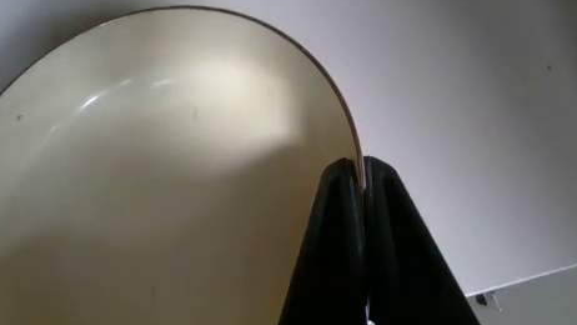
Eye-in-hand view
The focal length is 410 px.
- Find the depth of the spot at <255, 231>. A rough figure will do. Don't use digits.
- Fifteen centimetres.
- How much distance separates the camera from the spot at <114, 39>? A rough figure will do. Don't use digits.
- Fifteen centimetres.
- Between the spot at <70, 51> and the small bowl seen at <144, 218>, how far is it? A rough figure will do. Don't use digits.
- Six centimetres.
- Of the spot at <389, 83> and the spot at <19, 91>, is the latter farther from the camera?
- No.
